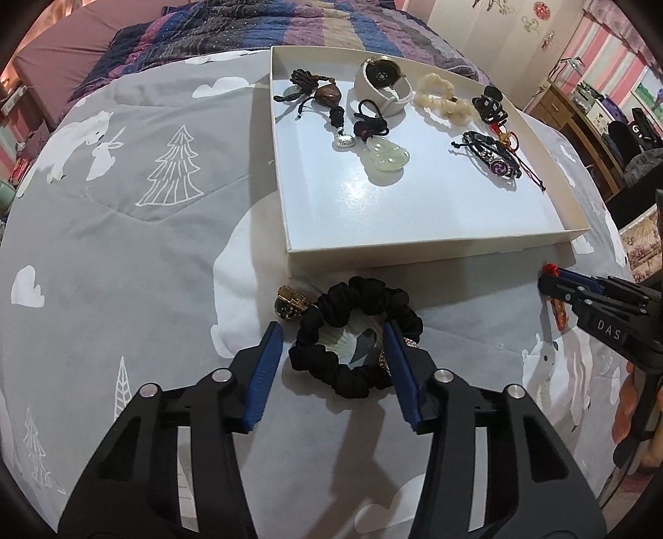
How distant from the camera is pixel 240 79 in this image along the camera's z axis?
0.202 metres

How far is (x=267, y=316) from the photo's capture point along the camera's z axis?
12.7 cm

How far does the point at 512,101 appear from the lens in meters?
1.910

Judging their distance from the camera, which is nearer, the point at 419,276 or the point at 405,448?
the point at 405,448

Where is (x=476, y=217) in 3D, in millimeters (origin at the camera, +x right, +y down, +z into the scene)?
(116, -38, 179)

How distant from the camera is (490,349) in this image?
0.140 metres

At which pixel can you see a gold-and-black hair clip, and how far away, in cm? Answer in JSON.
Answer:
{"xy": [290, 303], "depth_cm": 12.0}

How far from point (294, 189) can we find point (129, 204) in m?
0.121

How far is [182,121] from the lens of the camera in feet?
0.555

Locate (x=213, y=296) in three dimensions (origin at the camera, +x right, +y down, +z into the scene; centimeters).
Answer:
(-6.3, 1.7, 12.6)

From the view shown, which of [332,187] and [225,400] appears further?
[332,187]

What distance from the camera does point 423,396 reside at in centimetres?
6.9

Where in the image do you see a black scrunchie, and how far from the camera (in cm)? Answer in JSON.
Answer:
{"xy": [356, 335], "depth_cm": 13.1}

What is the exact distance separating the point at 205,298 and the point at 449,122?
0.281m

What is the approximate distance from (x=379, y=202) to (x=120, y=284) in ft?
0.576

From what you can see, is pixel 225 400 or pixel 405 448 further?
pixel 405 448

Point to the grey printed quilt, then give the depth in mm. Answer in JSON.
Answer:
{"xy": [124, 248], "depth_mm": 124}

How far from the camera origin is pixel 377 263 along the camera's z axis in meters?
0.137

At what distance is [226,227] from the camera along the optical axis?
0.463 ft

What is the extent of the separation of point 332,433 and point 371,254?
93 mm
